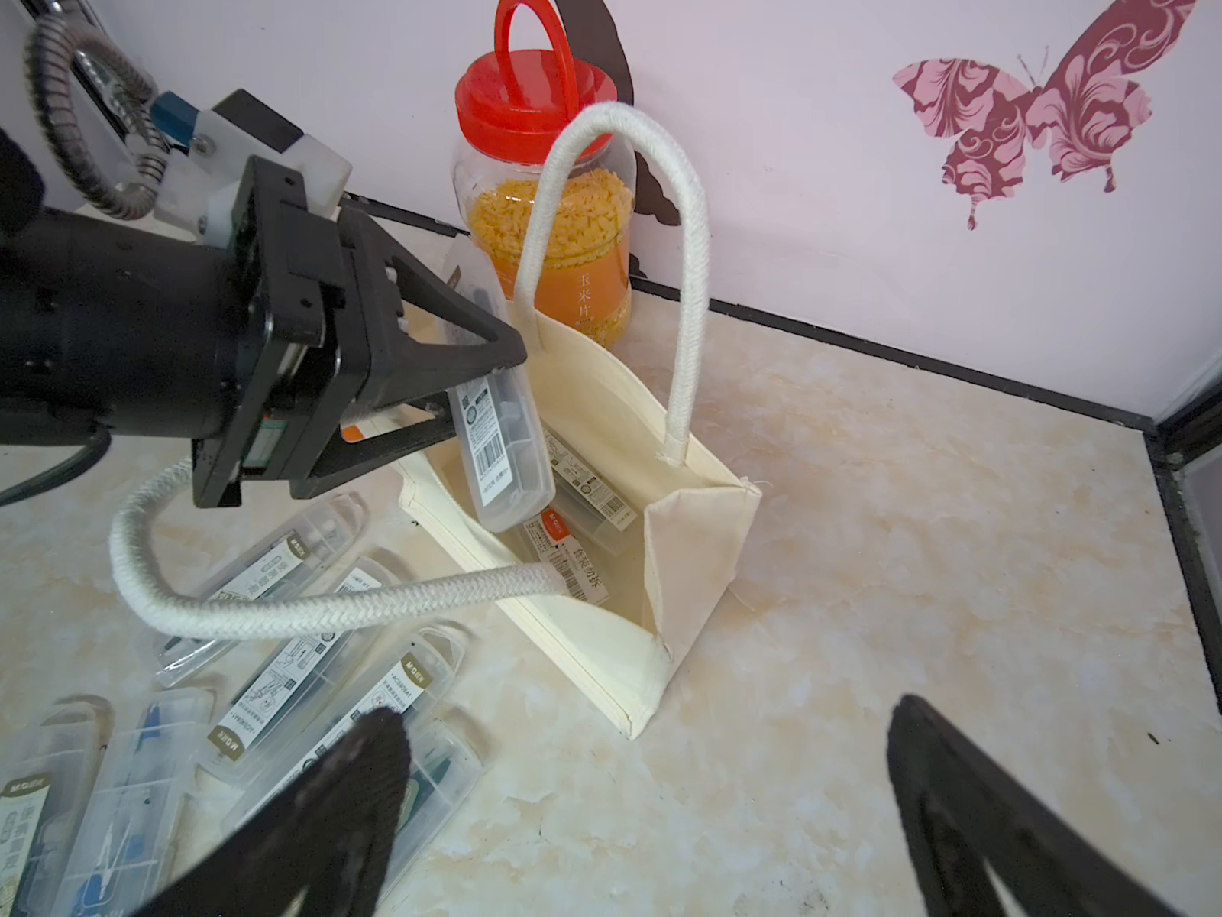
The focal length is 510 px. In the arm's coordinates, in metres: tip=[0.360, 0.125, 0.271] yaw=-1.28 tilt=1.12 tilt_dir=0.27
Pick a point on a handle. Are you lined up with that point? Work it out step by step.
Handle: pixel (607, 116)
Going straight down, the gripper lands at: (625, 826)
Gap right in the picture ≈ -0.019 m
Gap up in the picture ≈ 0.197 m
Picture right, in the arm's axes = (cos(yaw), sin(yaw)) = (cos(-1.28), sin(-1.28)) = (0.287, -0.958)
Picture up, in the arm's axes = (-sin(yaw), cos(yaw)) = (0.958, 0.287)
Move = gap right × picture right + gap up × picture up = -0.019 × (0.287, -0.958) + 0.197 × (0.958, 0.287) = (0.183, 0.075) m
Goal = tip + move = (0.360, 0.125) + (0.183, 0.075) = (0.543, 0.200) m
Distance to move = √(0.183² + 0.075²) = 0.198 m
Lined up (within 0.02 m)? 0.198 ≥ 0.02, so no
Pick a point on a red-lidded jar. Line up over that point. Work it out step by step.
Red-lidded jar: pixel (521, 90)
Going straight down, the gripper lands at: (625, 826)
Gap right in the picture ≈ -0.086 m
Gap up in the picture ≈ 0.355 m
Picture right, in the arm's axes = (cos(yaw), sin(yaw)) = (cos(-1.28), sin(-1.28)) = (0.287, -0.958)
Picture up, in the arm's axes = (-sin(yaw), cos(yaw)) = (0.958, 0.287)
Move = gap right × picture right + gap up × picture up = -0.086 × (0.287, -0.958) + 0.355 × (0.958, 0.287) = (0.315, 0.184) m
Goal = tip + move = (0.360, 0.125) + (0.315, 0.184) = (0.675, 0.309) m
Distance to move = √(0.315² + 0.184²) = 0.365 m
Lined up before the move (within 0.02 m)? 0.365 ≥ 0.02, so no
